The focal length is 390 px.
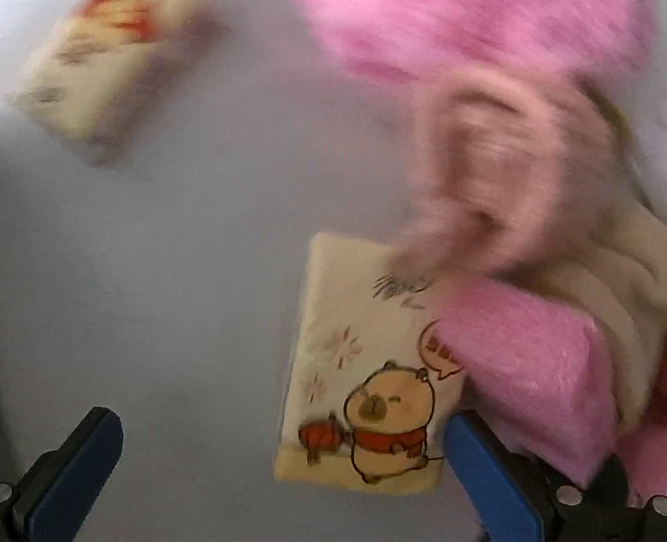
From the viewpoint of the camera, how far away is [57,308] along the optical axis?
3.85 inches

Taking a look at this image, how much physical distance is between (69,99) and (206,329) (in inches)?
3.62

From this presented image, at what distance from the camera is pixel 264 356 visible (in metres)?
0.104

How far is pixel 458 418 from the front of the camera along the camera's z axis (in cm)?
9.6

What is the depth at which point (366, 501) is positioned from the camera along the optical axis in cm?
10.5

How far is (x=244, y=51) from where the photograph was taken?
4.22 inches

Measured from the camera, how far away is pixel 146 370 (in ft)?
0.328

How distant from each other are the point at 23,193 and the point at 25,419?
0.256 ft

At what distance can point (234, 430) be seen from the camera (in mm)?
102

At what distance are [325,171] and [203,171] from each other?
1.36 inches

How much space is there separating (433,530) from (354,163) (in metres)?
0.119

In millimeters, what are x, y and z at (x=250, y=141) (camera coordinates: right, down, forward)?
(-23, -38, 106)

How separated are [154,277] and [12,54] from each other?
0.119 meters

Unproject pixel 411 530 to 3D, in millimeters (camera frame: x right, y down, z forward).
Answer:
(29, 84, 105)

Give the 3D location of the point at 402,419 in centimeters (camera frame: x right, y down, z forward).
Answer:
(1.9, 3.9, 9.8)

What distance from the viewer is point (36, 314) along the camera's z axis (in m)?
0.097

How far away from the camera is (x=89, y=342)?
9.8 centimetres

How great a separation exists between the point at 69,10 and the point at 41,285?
111 mm
